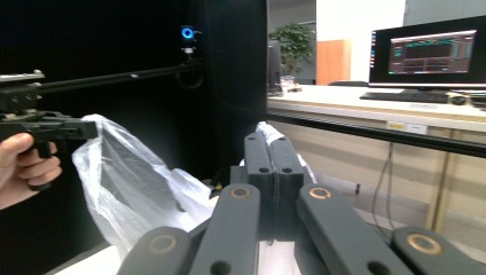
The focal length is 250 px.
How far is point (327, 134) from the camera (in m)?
1.592
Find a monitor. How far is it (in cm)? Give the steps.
Position in the image: (428, 54)
Edges: (427, 24), (427, 86)
Size in the image = 86 - 24 = 62 px
True size ≈ 34.2 cm
Distance = focal length × true size / size in the image = 250 × 34.2 / 62 = 137.9 cm
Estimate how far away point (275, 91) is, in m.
2.027
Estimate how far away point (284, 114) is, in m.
1.387
